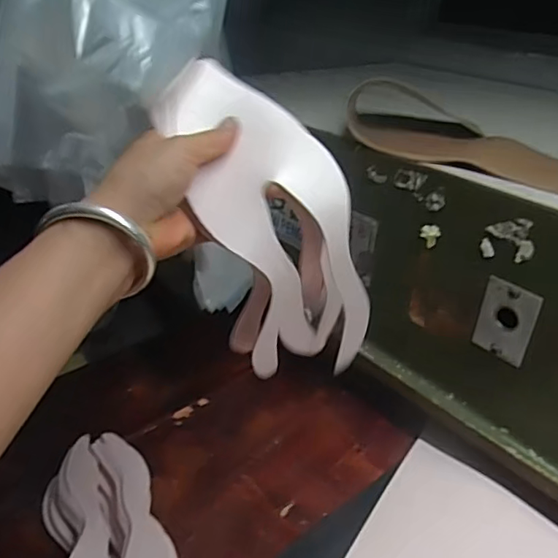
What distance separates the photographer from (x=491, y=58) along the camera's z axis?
1944 mm

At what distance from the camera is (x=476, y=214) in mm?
595

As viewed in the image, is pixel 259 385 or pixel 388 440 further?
pixel 259 385

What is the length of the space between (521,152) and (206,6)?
0.437 metres

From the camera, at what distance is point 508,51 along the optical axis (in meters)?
1.887

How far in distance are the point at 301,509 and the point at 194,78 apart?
504mm

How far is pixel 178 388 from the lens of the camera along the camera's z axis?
83.0 cm

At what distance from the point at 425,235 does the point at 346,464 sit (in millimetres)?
307

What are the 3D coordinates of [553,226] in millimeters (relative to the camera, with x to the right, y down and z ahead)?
(266, -51, 537)

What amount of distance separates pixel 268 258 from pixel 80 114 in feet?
0.827

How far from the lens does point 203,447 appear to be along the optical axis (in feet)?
2.439

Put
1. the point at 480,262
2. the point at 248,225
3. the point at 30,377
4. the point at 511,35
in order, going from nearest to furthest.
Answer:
the point at 30,377, the point at 248,225, the point at 480,262, the point at 511,35

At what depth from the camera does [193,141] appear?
34.3 cm

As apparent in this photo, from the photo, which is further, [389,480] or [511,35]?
[511,35]

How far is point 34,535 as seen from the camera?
633 millimetres

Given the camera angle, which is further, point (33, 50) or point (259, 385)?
point (259, 385)

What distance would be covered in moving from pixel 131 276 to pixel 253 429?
49.0cm

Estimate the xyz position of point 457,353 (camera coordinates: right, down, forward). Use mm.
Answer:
(215, 90, 666)

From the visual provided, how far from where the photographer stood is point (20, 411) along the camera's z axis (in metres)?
0.289

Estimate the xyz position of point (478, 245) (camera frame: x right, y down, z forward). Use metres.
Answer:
(0.217, -0.036, 0.604)

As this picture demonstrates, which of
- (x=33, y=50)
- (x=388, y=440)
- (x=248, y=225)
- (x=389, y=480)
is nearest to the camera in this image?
(x=248, y=225)

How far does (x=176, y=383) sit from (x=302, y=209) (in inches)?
21.19

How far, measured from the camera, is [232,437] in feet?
2.500
